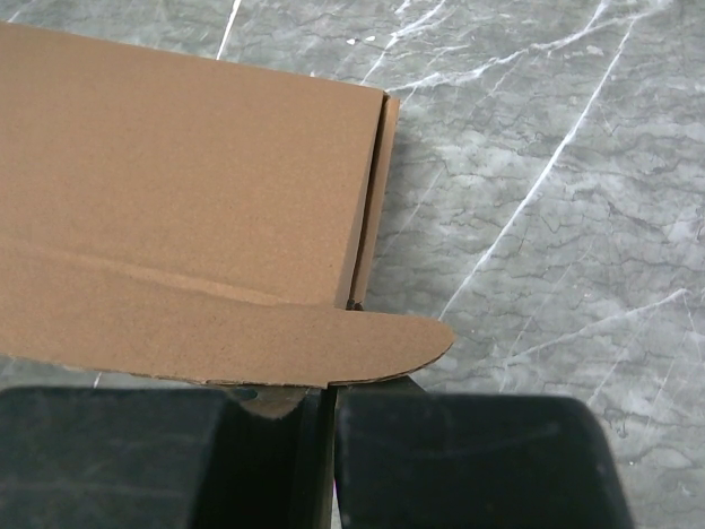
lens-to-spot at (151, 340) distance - 0.083 meters
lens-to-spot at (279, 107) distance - 0.181 meters
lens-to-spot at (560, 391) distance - 0.196 meters
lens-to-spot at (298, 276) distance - 0.146 meters
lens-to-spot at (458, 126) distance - 0.227 meters
